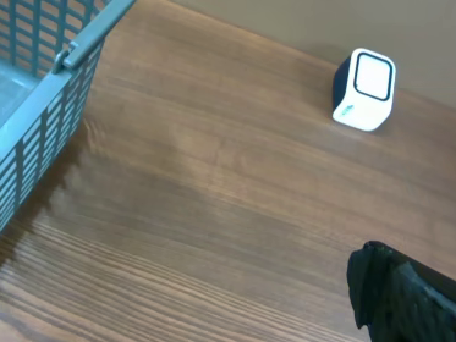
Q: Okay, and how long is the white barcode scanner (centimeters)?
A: Approx. 14.2cm.
